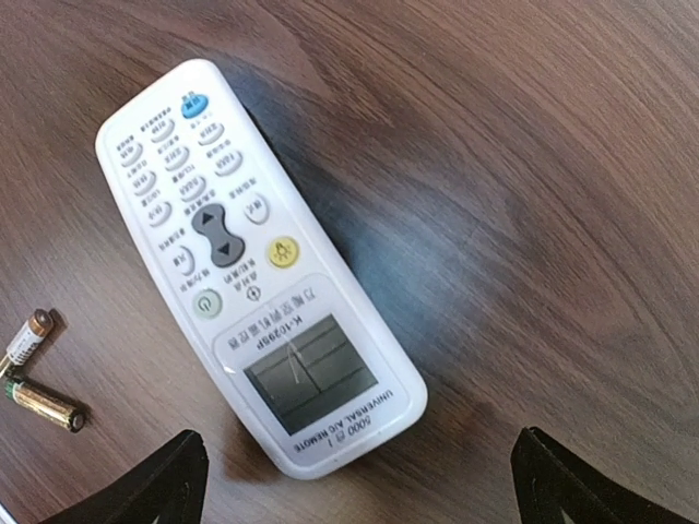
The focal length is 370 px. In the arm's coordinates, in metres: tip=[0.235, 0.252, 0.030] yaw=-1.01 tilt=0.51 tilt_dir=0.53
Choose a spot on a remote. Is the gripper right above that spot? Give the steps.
Remote: at (277, 319)
Going straight down, the gripper lands at: (360, 458)
Error right in the picture ≈ -0.021 m
Error up in the picture ≈ 0.039 m
Picture right, in the arm's axes = (cos(yaw), sin(yaw)) = (cos(-1.01), sin(-1.01)) = (0.532, -0.847)
Picture up, in the arm's axes = (-sin(yaw), cos(yaw)) = (0.847, 0.532)
Move = error right × picture right + error up × picture up = -0.021 × (0.532, -0.847) + 0.039 × (0.847, 0.532) = (0.022, 0.039) m
Goal = tip + move = (0.235, 0.252) + (0.022, 0.039) = (0.257, 0.291) m
Distance to move = √(0.022² + 0.039²) = 0.045 m
Lined up (within 0.02 m)? 0.045 ≥ 0.02, so no
